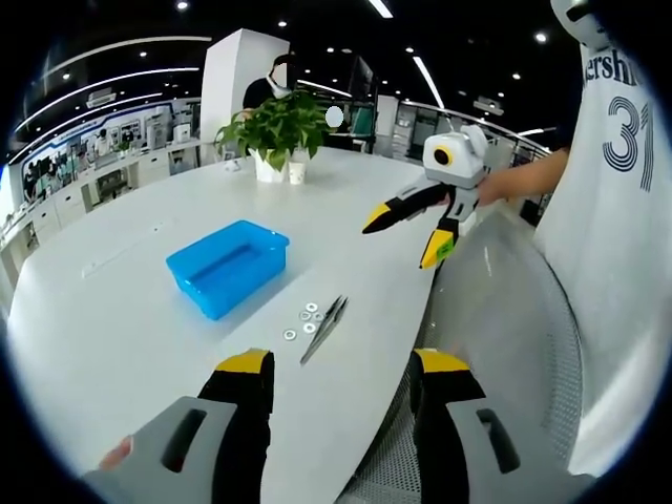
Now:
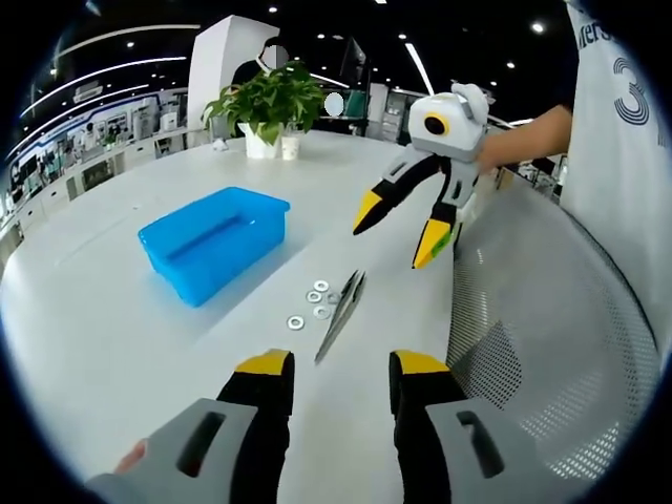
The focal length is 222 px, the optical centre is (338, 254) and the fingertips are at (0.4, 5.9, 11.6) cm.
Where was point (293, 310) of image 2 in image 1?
[288, 325]
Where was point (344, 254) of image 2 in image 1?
[335, 280]
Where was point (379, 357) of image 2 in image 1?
[357, 366]
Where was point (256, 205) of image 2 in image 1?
[262, 238]
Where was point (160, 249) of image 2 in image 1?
[184, 272]
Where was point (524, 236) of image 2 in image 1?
[497, 265]
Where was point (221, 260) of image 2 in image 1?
[234, 284]
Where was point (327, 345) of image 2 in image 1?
[310, 353]
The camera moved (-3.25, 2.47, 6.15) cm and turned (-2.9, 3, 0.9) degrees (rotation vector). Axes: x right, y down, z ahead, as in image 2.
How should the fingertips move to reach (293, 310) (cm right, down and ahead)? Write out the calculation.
Match in image 1: (288, 325)
Lens distortion: too large to triangulate
Estimated depth ≈ 20.2 cm
Right of the camera ≈ -4.3 cm
Down from the camera ≈ 5.3 cm
Offset = (right, down, depth) - fingertips = (-4.3, 5.3, 20.2) - (0.4, 5.9, 11.6) = (-4.7, -0.6, 8.6) cm
Would the fingertips close on that exact spot? no
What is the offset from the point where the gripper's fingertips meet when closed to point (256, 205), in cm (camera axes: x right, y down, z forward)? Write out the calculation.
Match in image 1: (262, 238)
Lens distortion: too large to triangulate
Estimated depth ≈ 29.3 cm
Right of the camera ≈ -11.6 cm
Down from the camera ≈ -6.9 cm
Offset = (right, down, depth) - fingertips = (-11.6, -6.9, 29.3) - (0.4, 5.9, 11.6) = (-12.0, -12.8, 17.7) cm
Would the fingertips close on that exact spot? no
